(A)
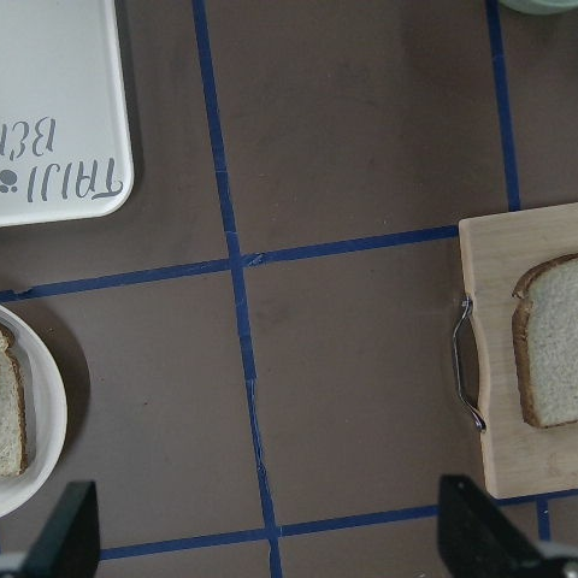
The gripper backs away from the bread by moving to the left.
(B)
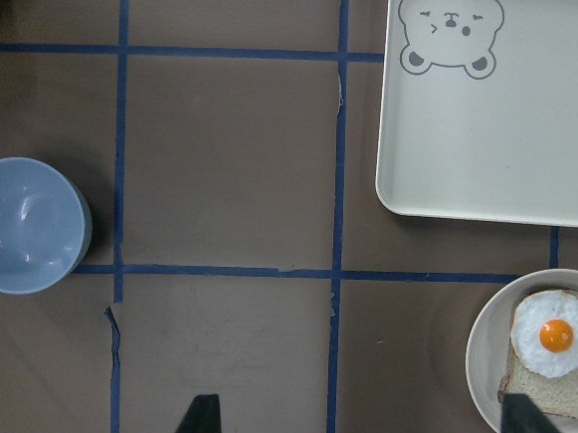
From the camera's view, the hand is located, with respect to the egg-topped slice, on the left.
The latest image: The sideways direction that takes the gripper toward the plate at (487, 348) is right.
